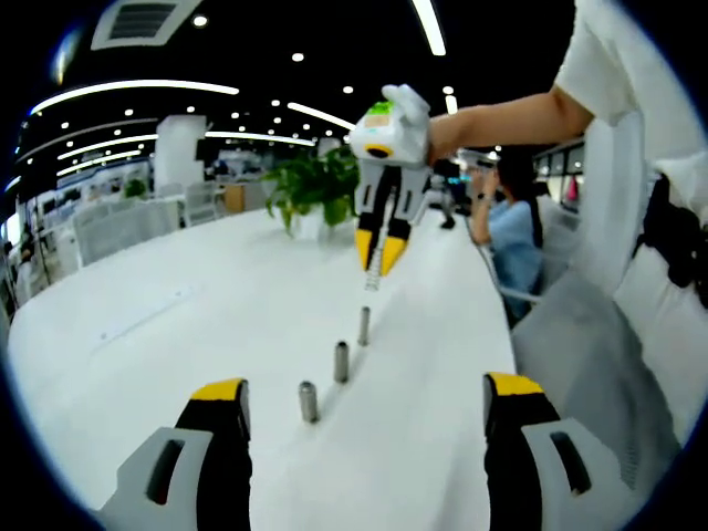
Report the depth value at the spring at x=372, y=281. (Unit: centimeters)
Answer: 27.7 centimetres.
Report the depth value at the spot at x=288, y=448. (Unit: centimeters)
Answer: 16.5 centimetres.
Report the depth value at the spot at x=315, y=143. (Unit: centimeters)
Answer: 561.7 centimetres.
